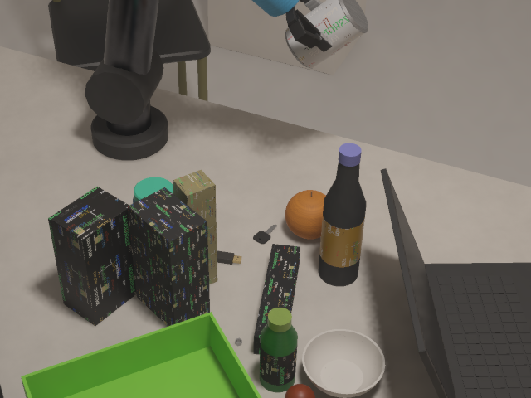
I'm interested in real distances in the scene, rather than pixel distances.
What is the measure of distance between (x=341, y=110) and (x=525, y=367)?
2.050 meters

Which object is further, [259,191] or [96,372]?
[259,191]

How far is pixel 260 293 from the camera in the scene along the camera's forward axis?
4.348 feet

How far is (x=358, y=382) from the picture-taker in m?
1.199

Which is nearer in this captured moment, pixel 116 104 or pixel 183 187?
pixel 183 187

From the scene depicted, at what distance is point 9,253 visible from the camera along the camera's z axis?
4.530 ft

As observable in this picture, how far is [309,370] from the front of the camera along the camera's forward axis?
3.922 ft

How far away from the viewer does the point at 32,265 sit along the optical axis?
1361mm

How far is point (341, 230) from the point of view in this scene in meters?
1.267

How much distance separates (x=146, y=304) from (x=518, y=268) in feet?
1.826

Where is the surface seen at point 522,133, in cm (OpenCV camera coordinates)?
(88.0, -22.3, 310.3)

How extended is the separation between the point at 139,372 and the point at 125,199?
365 mm

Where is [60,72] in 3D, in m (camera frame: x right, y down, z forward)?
(-0.402, -0.247, 1.771)

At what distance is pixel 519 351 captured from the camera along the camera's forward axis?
1233 millimetres

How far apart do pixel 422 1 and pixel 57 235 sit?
9.569ft

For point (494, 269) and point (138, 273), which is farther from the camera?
point (494, 269)

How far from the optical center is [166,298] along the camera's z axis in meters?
1.234

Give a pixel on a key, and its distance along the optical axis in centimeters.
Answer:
(264,235), 141.7 centimeters
